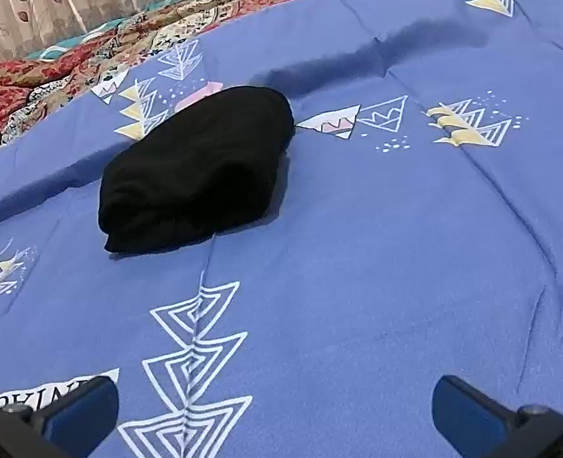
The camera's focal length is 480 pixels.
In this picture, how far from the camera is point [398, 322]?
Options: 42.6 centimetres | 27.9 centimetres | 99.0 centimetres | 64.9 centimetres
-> 27.9 centimetres
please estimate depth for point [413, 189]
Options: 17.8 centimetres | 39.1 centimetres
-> 39.1 centimetres
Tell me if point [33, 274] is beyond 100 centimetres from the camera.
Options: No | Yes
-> No
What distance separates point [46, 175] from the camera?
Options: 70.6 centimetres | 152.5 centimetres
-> 70.6 centimetres
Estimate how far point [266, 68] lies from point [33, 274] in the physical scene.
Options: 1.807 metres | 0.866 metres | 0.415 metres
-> 0.415 metres
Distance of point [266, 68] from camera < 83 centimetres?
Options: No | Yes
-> Yes
